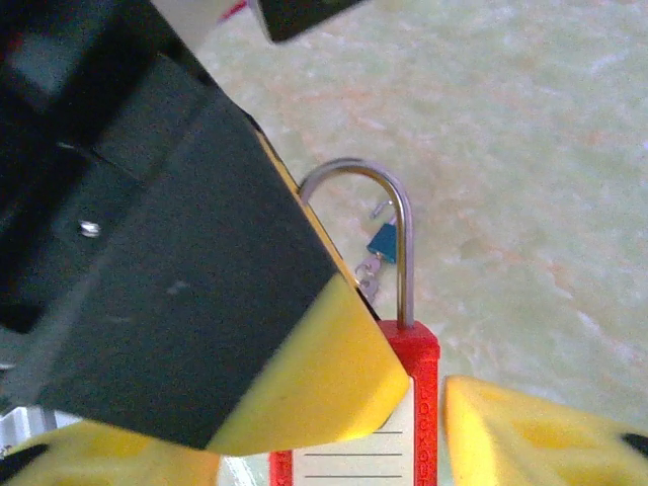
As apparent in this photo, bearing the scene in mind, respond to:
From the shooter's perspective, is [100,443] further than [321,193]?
No

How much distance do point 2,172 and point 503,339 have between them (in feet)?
0.842

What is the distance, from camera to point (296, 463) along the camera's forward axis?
0.084 m

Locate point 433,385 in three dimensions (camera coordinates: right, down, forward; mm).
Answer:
(23, 30, 84)

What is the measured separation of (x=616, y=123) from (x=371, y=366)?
1.109ft

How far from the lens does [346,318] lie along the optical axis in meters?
0.061

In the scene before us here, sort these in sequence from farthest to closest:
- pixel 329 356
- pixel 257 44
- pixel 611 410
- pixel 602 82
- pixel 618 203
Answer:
pixel 257 44
pixel 602 82
pixel 618 203
pixel 611 410
pixel 329 356

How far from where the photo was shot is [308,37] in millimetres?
456

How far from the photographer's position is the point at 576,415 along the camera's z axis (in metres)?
0.070

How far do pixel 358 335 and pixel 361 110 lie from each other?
34.3cm

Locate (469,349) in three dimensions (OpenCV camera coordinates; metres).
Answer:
(0.090, 0.067, 0.248)

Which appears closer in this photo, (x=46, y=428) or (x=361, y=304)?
(x=361, y=304)

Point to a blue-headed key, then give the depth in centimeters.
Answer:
(383, 241), 29.0 centimeters

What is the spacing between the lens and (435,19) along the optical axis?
1.365 feet

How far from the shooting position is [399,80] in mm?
384

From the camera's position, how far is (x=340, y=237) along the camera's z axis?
1.024 ft

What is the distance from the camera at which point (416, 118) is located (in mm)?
354

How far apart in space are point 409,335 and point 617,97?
343 millimetres
